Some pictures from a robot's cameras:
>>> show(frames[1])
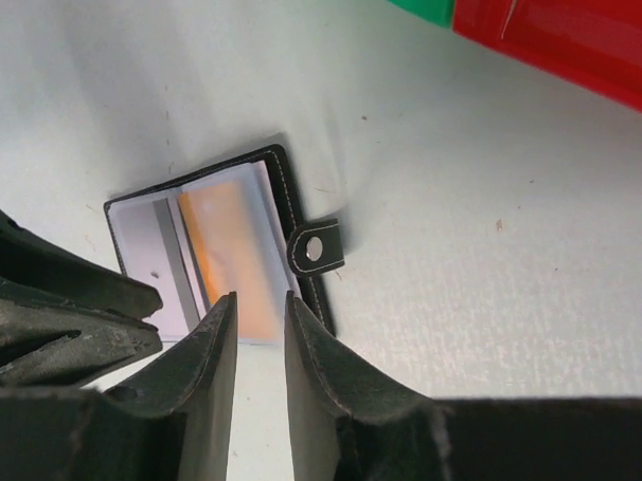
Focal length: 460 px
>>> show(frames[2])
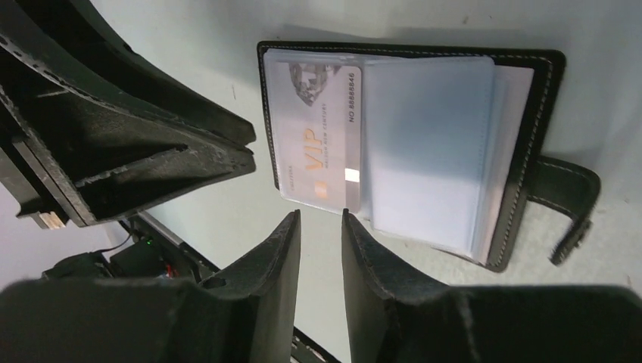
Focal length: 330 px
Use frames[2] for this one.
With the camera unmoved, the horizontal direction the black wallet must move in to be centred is left.
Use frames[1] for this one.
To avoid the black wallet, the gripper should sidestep right.
